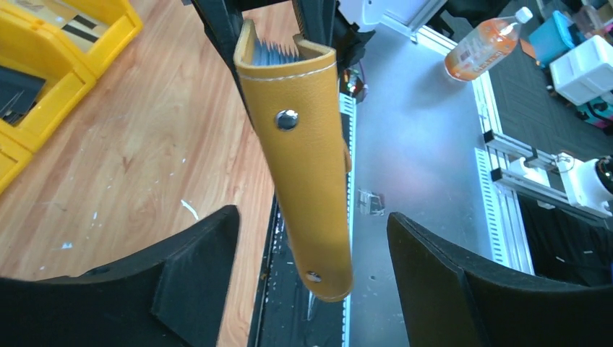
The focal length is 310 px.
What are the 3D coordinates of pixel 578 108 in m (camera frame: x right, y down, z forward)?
(2.793, -0.719, 3.230)

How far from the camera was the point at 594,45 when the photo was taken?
2902 millimetres

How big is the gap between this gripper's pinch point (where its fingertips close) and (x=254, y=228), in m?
0.31

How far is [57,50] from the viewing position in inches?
13.94

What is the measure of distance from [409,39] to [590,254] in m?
0.76

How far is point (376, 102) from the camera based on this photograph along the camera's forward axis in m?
0.66

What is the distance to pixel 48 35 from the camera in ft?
1.13

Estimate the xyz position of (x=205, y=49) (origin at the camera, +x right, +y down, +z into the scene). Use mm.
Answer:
(-179, -214, 523)

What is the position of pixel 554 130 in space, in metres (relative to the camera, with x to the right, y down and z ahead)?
(2.296, -0.439, 2.926)

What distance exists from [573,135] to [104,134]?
12.949ft

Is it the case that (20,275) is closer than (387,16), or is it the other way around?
(20,275)

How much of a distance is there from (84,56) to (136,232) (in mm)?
227

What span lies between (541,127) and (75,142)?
345.4 centimetres

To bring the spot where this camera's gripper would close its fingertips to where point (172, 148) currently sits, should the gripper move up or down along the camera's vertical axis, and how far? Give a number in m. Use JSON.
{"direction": "up", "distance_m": 0.058}

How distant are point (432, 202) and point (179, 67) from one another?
51.6cm

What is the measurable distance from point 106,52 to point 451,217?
2.111ft

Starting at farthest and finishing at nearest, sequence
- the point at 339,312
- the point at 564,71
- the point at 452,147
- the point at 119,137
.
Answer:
1. the point at 564,71
2. the point at 452,147
3. the point at 339,312
4. the point at 119,137

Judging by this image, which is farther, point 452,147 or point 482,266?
point 452,147

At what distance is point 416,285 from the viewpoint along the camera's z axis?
105 millimetres

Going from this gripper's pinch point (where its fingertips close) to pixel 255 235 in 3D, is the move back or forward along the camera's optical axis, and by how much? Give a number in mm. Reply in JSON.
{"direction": "forward", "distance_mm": 292}

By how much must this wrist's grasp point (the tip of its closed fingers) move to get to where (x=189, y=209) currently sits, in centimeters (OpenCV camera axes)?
(-16.3, 2.5, 26.6)

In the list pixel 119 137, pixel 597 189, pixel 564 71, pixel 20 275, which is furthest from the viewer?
pixel 564 71

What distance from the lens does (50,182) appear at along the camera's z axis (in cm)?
35.9

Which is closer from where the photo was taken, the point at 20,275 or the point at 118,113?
the point at 20,275

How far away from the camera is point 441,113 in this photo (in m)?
0.75

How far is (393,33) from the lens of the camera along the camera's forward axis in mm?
791

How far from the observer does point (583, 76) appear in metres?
2.90
